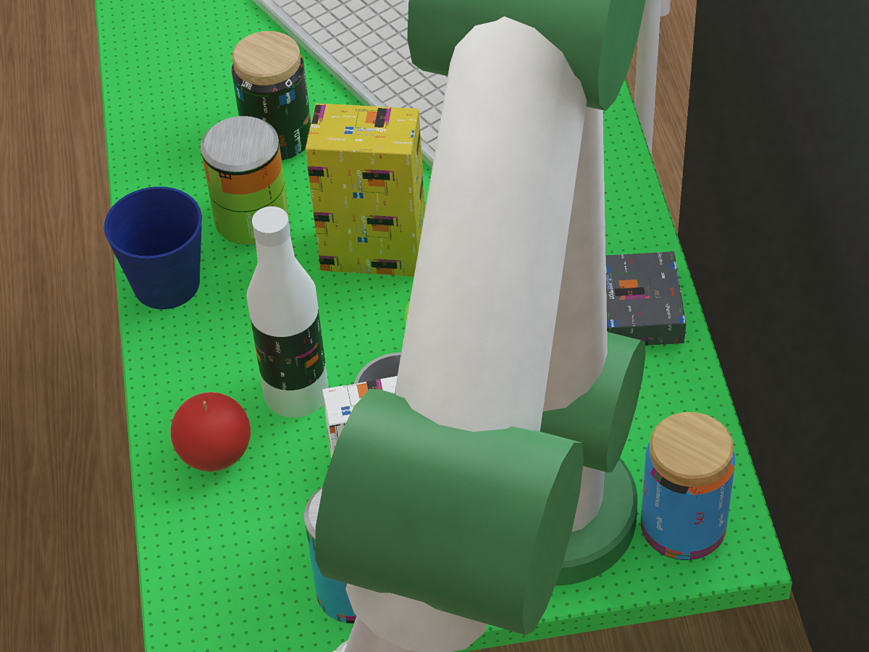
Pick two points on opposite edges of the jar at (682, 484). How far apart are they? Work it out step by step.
Real size ≈ 7.1 cm
Edges: (644, 480), (731, 491)
Apparent size = √((731 − 644)² + (491 − 480)²) = 88 px
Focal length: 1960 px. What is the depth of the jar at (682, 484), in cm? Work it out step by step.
Depth = focal length × real size ÷ apparent size = 1960 × 7.1 ÷ 88 = 158.1 cm
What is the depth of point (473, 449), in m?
1.040
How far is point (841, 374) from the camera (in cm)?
202.1
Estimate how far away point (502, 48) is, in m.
1.128
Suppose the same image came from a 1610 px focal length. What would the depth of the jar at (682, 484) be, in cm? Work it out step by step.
Depth = focal length × real size ÷ apparent size = 1610 × 7.1 ÷ 88 = 129.9 cm
